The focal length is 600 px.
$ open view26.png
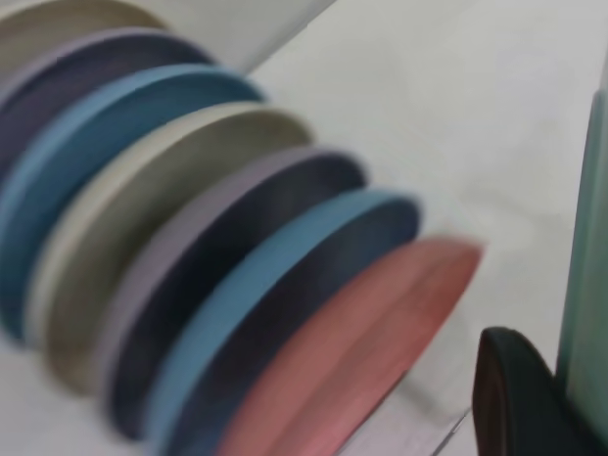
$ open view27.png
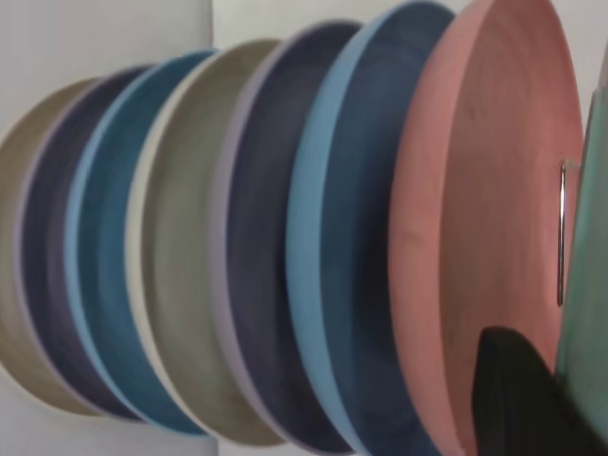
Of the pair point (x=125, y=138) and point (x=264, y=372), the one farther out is point (x=125, y=138).
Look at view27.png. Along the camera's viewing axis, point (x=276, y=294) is 216 mm out.
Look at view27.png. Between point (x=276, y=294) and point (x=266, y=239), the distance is 20 mm.
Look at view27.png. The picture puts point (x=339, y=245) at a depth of 192 mm.
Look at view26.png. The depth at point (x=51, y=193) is 250 mm.
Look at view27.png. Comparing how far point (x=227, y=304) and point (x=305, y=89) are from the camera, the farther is point (x=305, y=89).
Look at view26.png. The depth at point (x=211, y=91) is 286 mm.
